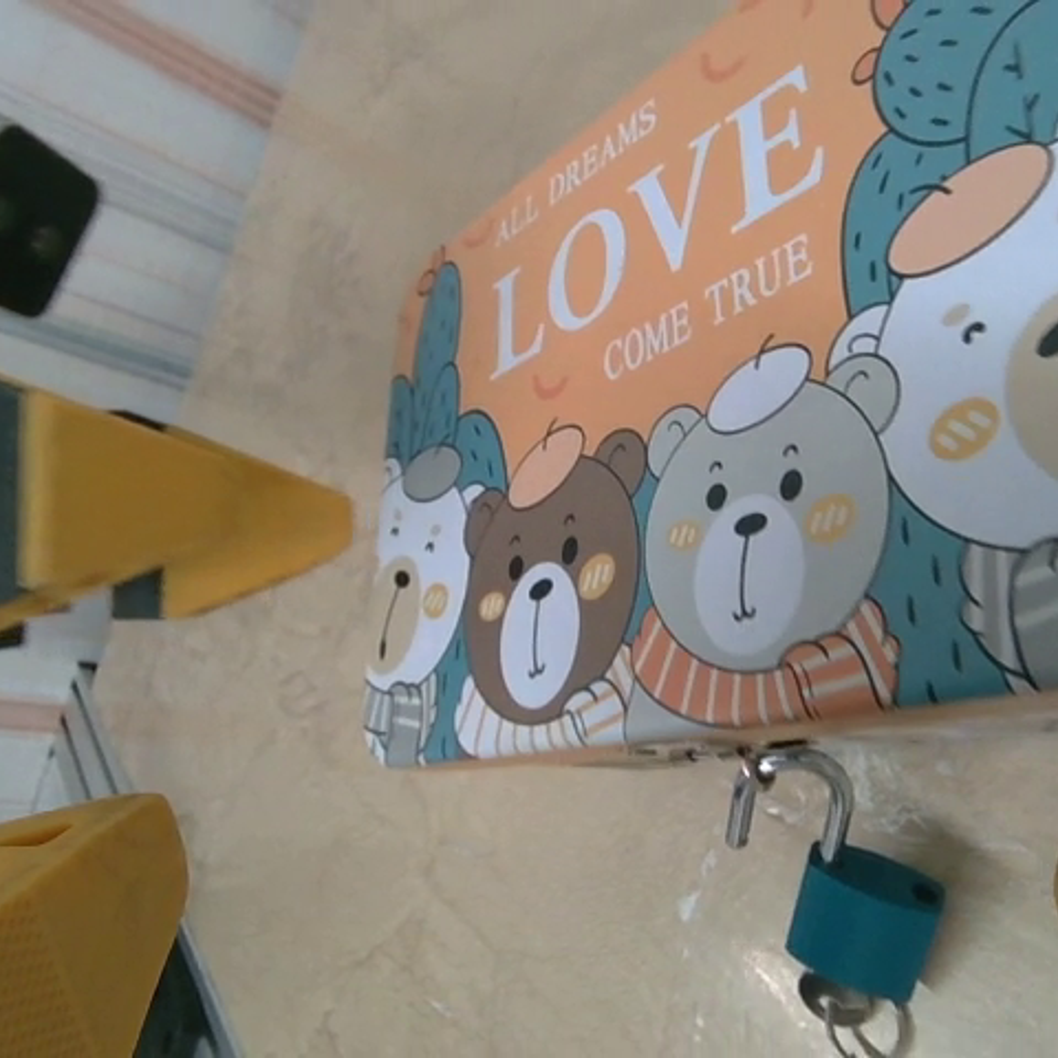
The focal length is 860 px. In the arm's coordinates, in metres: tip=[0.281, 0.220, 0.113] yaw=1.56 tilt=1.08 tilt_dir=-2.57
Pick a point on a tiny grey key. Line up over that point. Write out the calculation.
Tiny grey key: pixel (860, 1021)
Going straight down, the gripper lands at: (1009, 853)
Gap right in the picture ≈ -0.035 m
Gap up in the picture ≈ -0.030 m
Picture right, in the arm's axes = (cos(yaw), sin(yaw)) = (cos(1.56), sin(1.56)) = (0.011, 1.000)
Picture up, in the arm's axes = (-sin(yaw), cos(yaw)) = (-1.000, 0.011)
Move = gap right · picture right + gap up · picture up = -0.035 · (0.011, 1.000) + (-0.030) · (-1.000, 0.011) = (0.030, -0.035) m
Target = tip + move = (0.281, 0.220) + (0.030, -0.035) = (0.311, 0.185) m
Distance to move = √(0.030² + (-0.035)²) = 0.046 m
Lined up before moving (within 0.02 m)? 0.046 ≥ 0.02, so no
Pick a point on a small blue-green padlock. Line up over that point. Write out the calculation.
Small blue-green padlock: pixel (865, 915)
Going straight down, the gripper lands at: (1009, 853)
Gap right in the picture ≈ -0.019 m
Gap up in the picture ≈ -0.010 m
Picture right, in the arm's axes = (cos(yaw), sin(yaw)) = (cos(1.56), sin(1.56)) = (0.011, 1.000)
Picture up, in the arm's axes = (-sin(yaw), cos(yaw)) = (-1.000, 0.011)
Move = gap right · picture right + gap up · picture up = -0.019 · (0.011, 1.000) + (-0.010) · (-1.000, 0.011) = (0.010, -0.019) m
Target = tip + move = (0.281, 0.220) + (0.010, -0.019) = (0.291, 0.201) m
Distance to move = √(0.010² + (-0.019)²) = 0.021 m
Lined up before moving (within 0.02 m)? 0.021 ≥ 0.02, so no
